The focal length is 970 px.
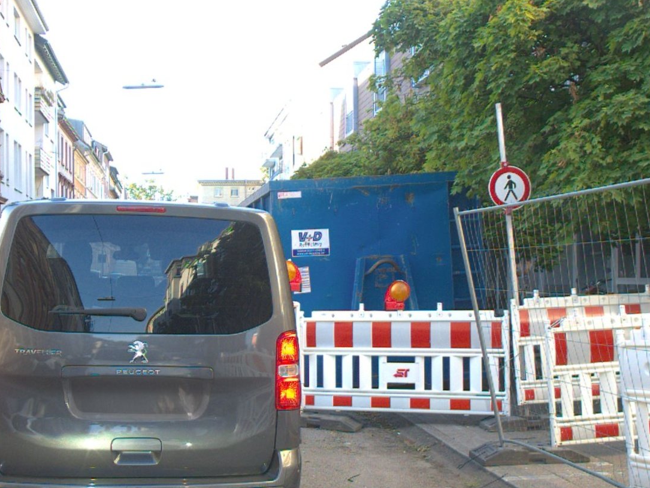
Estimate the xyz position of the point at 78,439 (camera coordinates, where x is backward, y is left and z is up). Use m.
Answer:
(-4.80, 1.25, -0.95)

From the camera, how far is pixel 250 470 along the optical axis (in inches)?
196

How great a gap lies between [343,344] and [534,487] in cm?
344

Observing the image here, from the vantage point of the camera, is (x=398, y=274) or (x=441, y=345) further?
(x=398, y=274)

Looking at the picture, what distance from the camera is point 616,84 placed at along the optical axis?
9.26 meters

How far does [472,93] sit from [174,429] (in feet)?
21.3

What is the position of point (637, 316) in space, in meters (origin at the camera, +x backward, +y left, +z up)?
(-9.96, -3.10, -0.70)

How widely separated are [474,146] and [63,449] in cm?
825

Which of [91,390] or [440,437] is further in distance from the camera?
[440,437]

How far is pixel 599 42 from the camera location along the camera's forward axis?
1010cm

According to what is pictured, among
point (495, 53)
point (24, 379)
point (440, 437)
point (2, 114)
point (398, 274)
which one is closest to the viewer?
point (24, 379)

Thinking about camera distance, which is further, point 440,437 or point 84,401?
point 440,437

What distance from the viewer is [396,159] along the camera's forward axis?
18610 millimetres

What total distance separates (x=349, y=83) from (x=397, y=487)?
47.6 meters

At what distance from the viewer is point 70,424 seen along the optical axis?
4.81 m

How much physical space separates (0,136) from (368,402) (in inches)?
1272

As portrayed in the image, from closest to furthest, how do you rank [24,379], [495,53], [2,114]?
[24,379] < [495,53] < [2,114]

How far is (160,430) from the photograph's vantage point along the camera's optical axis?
4893 mm

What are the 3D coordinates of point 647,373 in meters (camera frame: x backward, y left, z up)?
(-6.28, -2.02, -0.78)

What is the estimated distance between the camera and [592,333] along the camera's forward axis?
807 centimetres

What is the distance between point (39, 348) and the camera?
479 centimetres

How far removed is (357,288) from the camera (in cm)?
1138

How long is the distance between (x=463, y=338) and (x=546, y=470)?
2213mm
